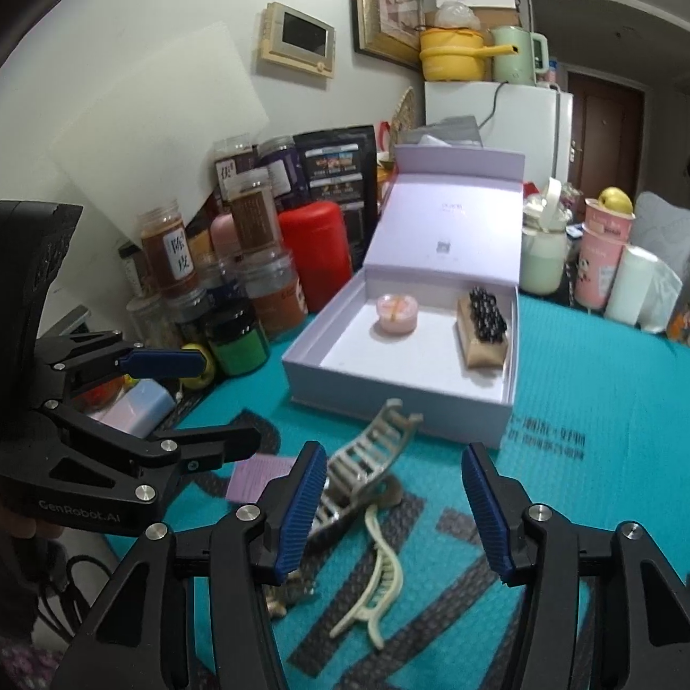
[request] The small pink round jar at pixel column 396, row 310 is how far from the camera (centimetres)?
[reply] 40.6
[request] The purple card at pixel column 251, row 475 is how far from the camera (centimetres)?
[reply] 25.3
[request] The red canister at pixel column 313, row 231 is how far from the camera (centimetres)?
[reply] 40.3
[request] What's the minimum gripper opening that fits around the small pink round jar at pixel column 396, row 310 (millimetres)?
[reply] 49
